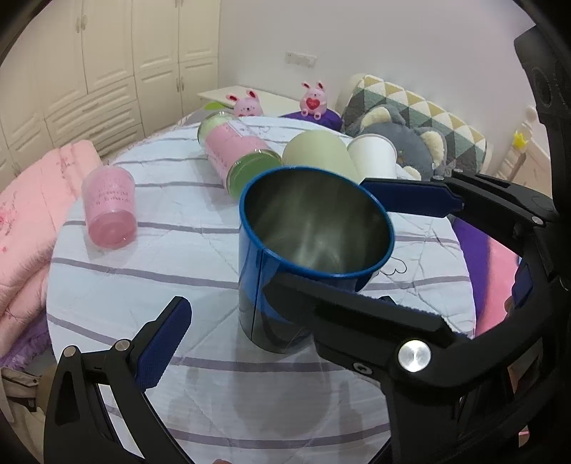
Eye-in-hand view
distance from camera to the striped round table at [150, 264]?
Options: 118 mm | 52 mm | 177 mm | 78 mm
177 mm
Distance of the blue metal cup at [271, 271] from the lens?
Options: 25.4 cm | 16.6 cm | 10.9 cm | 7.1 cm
7.1 cm
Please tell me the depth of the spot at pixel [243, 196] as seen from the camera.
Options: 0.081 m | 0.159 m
0.081 m
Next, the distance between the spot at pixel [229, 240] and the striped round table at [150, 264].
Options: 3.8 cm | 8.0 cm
8.0 cm
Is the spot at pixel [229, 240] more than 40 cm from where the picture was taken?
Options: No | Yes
No
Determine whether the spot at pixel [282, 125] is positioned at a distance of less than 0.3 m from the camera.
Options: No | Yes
No
